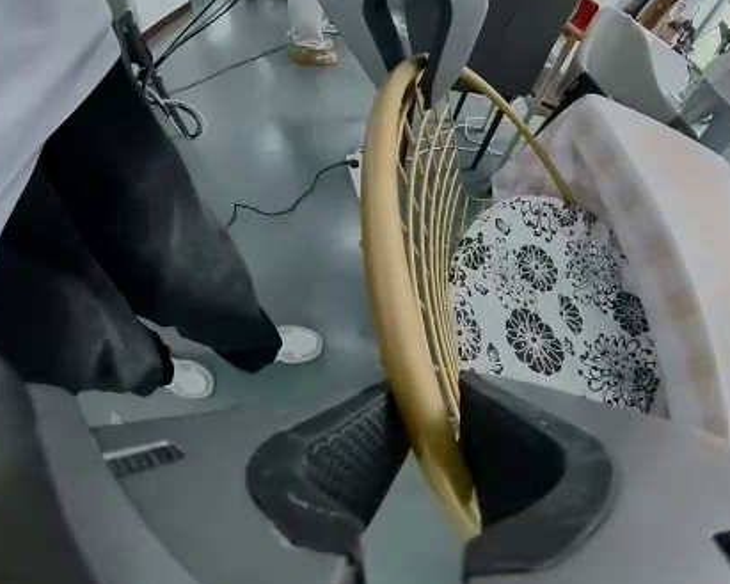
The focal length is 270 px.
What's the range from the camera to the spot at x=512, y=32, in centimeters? approx. 38.5cm
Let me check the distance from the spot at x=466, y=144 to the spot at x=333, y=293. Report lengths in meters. approx. 0.902m
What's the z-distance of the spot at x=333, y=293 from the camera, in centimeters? approx. 85.4cm
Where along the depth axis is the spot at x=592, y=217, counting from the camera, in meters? approx. 0.362m
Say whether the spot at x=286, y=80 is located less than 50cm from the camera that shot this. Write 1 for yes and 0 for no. 0
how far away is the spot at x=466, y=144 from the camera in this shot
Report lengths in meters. approx. 1.051m
